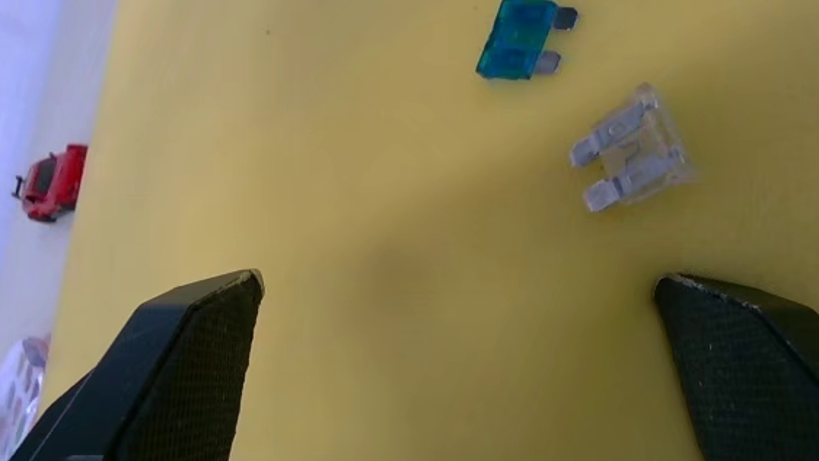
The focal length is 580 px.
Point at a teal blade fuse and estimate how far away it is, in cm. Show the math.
Location: (518, 38)
Edges: (493, 29), (560, 54)
Apparent size = sqrt((560 - 493)^2 + (54 - 29)^2) = 72 px
Real size ≈ 1.4 cm
Distance = focal length * real size / apparent size = 580 * 1.4 / 72 = 11.3 cm
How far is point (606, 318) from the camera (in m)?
0.10
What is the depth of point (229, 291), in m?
0.09
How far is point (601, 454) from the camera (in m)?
0.09
